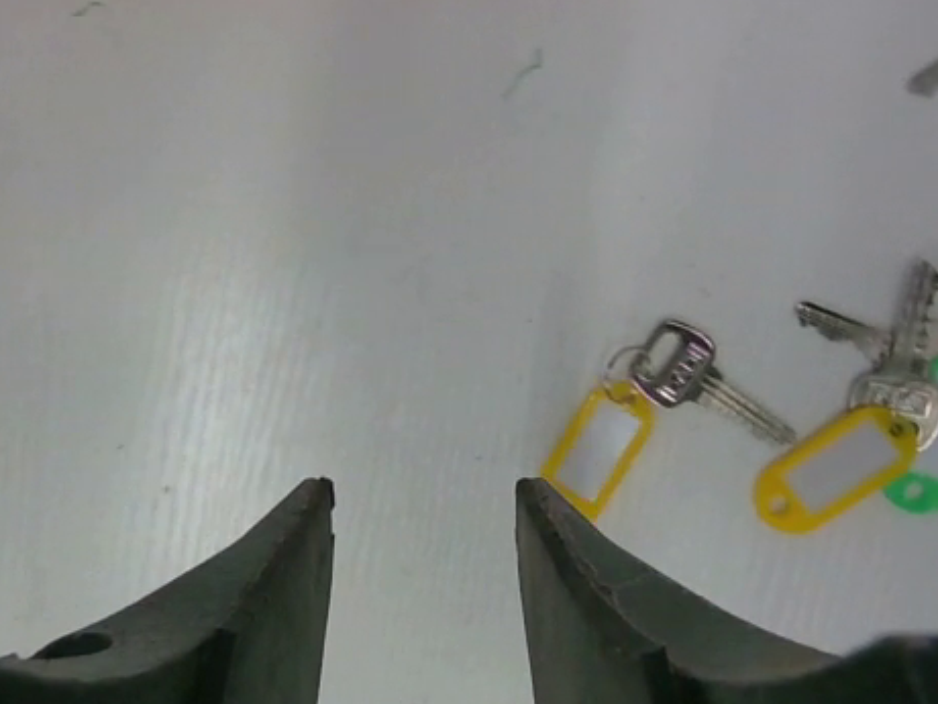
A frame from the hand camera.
Measured from the camera, the yellow tag located at [857, 451] is two hundred thirty-two millimetres away.
Measured from the camera, the green tag located at [930, 486] is two hundred thirty-two millimetres away.
Edge to edge, the yellow tag located at [857, 451] spans twenty-four millimetres.
Physically, the yellow tag located at [857, 451] is about forty-nine millimetres in length.
